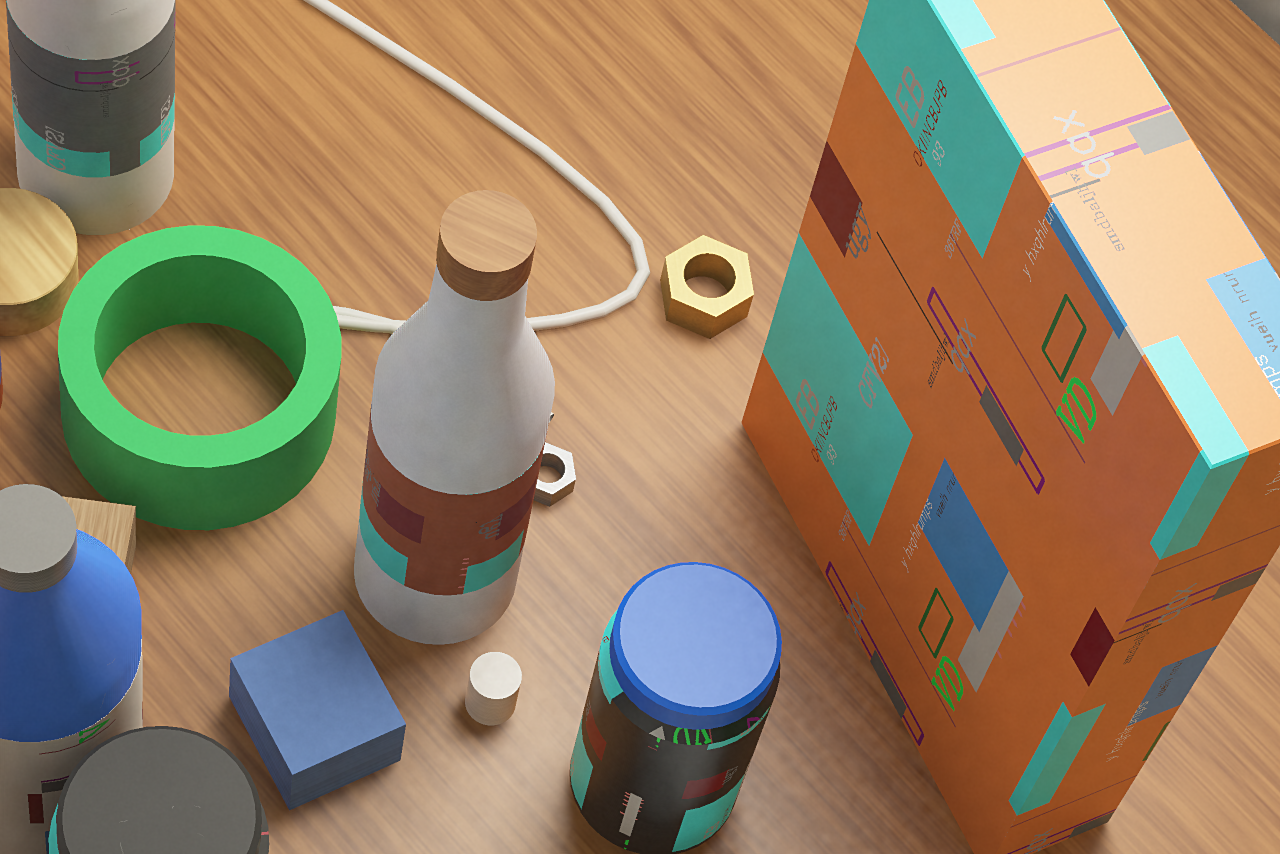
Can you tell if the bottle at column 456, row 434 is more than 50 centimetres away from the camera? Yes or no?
Yes.
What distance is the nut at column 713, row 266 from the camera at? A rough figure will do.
Approximately 131 centimetres.
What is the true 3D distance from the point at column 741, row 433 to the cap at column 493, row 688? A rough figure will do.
Approximately 16 centimetres.
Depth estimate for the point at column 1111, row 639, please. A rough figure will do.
Approximately 105 centimetres.
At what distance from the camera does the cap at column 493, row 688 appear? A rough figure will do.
Approximately 120 centimetres.
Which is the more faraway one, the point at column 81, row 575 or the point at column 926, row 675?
The point at column 926, row 675.
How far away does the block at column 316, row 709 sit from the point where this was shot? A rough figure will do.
Approximately 118 centimetres.
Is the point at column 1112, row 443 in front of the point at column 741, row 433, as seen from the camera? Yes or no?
Yes.
